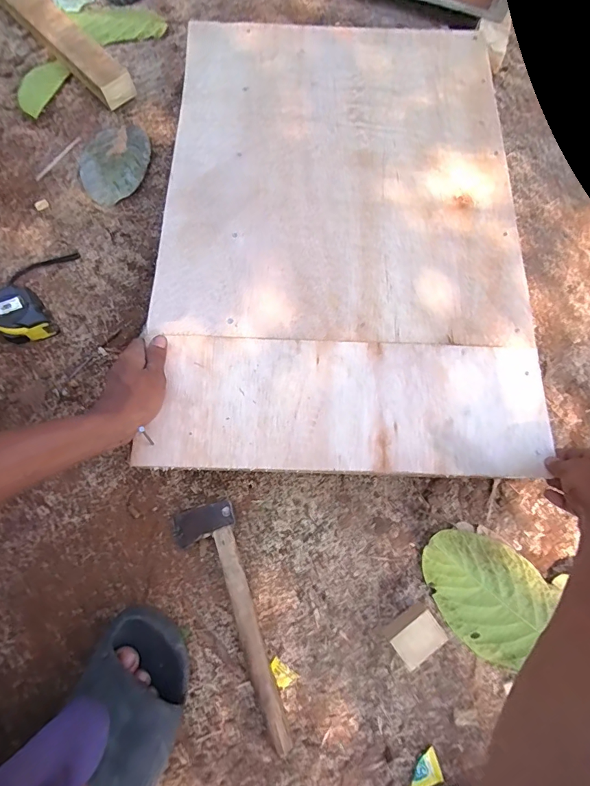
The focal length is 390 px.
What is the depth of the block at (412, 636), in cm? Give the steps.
Opposite edges: (395, 652), (437, 619)
Physical size parallel to the image plane: about 5.9 cm
Size in the image = sqrt((437 - 395)^2 + (652 - 619)^2) = 53 px
Depth = focal length * physical size / size in the image = 390 * 5.9 / 53 = 43.4 cm
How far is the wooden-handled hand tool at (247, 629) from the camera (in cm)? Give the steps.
Opposite edges: (215, 502), (281, 758)
Physical size parallel to the image plane: about 29.5 cm
Size in the image = sqrt((281 - 215)^2 + (758 - 502)^2) = 264 px
Depth = focal length * physical size / size in the image = 390 * 29.5 / 264 = 43.6 cm
